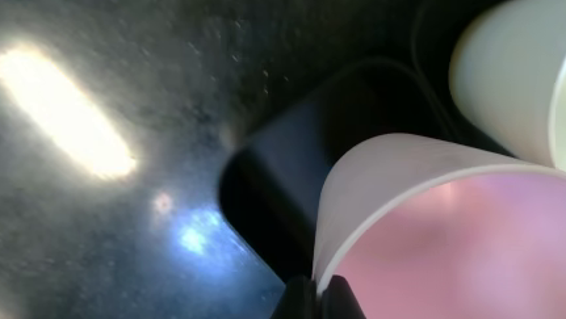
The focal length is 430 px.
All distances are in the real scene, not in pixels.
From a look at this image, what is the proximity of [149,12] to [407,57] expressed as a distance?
11.5cm

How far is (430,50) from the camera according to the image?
0.197 m

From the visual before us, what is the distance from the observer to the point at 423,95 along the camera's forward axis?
20.1cm

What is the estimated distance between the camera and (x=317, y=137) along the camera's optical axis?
200 mm

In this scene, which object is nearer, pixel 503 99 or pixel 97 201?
pixel 503 99

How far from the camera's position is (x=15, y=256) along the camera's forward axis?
19.6 cm

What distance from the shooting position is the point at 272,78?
0.191 metres

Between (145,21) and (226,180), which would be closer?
(145,21)

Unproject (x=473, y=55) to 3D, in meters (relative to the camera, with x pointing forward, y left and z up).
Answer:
(0.175, -0.079, 0.043)

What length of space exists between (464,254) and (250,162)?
10.0 centimetres

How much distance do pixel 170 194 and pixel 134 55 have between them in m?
0.063

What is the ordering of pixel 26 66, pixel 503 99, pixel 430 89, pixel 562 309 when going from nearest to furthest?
pixel 562 309
pixel 503 99
pixel 26 66
pixel 430 89

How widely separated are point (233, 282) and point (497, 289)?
0.126m

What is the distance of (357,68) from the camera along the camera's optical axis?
0.195 m

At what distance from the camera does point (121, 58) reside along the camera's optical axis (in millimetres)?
180

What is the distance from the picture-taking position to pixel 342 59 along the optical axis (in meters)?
0.194

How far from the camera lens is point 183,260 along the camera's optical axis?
207mm

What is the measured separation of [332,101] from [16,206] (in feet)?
0.490

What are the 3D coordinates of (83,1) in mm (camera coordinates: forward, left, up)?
(172, 79, 62)

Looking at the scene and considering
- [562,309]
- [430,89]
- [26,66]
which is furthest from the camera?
[430,89]

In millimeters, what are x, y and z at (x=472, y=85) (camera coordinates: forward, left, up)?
(174, -78, 30)

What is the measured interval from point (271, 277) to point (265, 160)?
63 mm

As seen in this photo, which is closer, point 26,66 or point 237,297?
point 26,66
